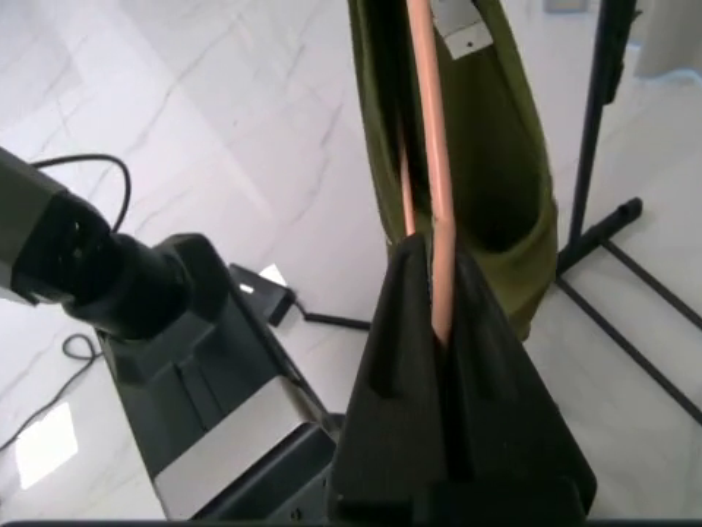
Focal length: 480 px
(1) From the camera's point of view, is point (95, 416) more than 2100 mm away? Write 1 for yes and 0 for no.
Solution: 0
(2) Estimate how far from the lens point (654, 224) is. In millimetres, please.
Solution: approximately 1019 mm
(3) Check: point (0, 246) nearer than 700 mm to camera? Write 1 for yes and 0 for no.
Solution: 1
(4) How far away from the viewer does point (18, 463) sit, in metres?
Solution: approximately 1.191 m
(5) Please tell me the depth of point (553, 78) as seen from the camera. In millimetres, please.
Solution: approximately 1312 mm
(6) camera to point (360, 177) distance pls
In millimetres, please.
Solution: approximately 1333 mm
